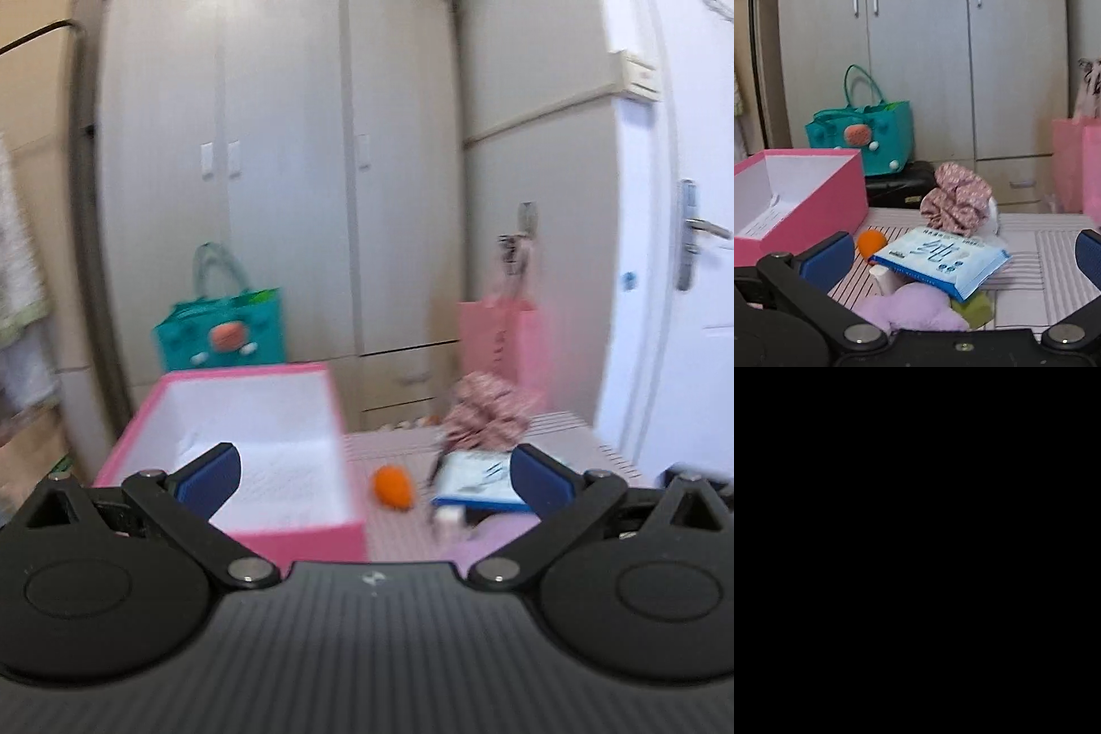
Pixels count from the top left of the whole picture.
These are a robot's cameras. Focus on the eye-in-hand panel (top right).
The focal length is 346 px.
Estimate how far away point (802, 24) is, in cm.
108.9
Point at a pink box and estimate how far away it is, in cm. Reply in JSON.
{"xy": [783, 202], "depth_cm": 57.4}
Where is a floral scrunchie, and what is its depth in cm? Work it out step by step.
Position in the image: (957, 200)
Endpoints: (945, 230), (972, 170)
Size in pixels = sqrt((972 - 945)^2 + (230 - 170)^2) = 66 px
Physical size ≈ 7.7 cm
Depth = focal length * physical size / size in pixels = 346 * 7.7 / 66 = 40.4 cm
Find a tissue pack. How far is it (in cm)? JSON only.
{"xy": [941, 260], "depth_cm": 33.1}
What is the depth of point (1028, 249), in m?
0.452
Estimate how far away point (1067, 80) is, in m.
1.194
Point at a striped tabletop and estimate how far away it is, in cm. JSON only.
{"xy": [1054, 274], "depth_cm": 39.2}
